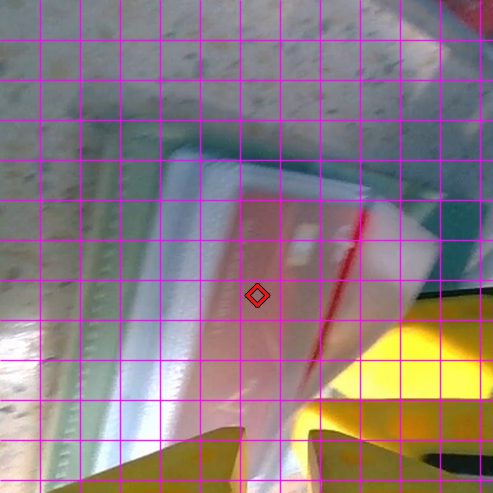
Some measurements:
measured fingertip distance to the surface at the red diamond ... 4 centimetres
